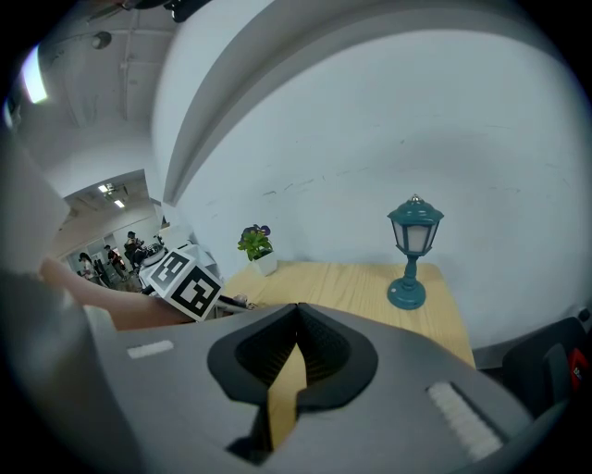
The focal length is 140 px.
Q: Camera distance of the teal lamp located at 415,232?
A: 15.2 centimetres
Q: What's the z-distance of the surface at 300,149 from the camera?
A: 37.6 centimetres
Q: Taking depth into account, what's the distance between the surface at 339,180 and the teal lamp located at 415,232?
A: 24.9 centimetres
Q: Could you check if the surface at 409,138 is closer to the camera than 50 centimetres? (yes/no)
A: yes
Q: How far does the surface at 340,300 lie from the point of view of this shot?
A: 26.1 centimetres
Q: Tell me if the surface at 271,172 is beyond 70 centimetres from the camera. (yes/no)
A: no
